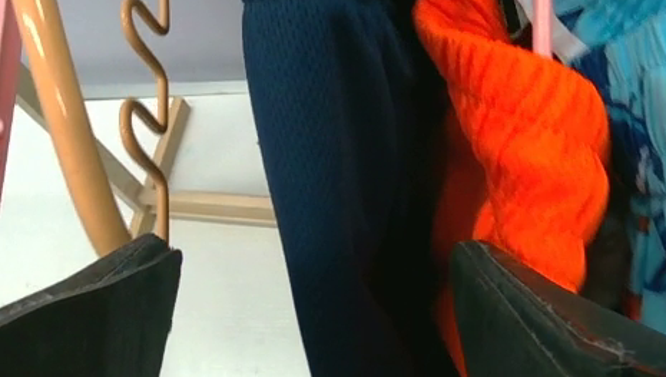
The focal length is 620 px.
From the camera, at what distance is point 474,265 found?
0.13 meters

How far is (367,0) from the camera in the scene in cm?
13.2

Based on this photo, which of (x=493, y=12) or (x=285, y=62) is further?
(x=493, y=12)

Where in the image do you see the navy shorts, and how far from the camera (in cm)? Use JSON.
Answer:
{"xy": [321, 113], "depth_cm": 12.3}

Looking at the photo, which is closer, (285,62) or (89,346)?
(89,346)

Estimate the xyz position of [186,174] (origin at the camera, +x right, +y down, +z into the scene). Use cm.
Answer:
(-16.3, -1.6, 68.8)

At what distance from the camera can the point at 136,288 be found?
0.380 ft

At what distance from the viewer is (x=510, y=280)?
108mm

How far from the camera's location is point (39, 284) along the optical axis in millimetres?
656

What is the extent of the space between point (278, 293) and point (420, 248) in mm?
453

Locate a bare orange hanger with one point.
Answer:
(42, 42)

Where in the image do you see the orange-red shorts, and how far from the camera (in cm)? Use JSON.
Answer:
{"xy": [507, 113], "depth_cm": 14.0}

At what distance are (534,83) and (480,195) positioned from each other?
0.03 meters

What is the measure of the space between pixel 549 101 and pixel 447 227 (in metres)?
0.04

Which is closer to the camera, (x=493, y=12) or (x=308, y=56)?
(x=308, y=56)

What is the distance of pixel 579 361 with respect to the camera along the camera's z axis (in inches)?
3.05

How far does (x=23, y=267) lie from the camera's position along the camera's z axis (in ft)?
2.20

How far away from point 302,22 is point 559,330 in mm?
72

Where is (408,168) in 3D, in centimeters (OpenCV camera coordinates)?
(1.9, -0.5, 15.6)

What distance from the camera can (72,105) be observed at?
0.524 feet
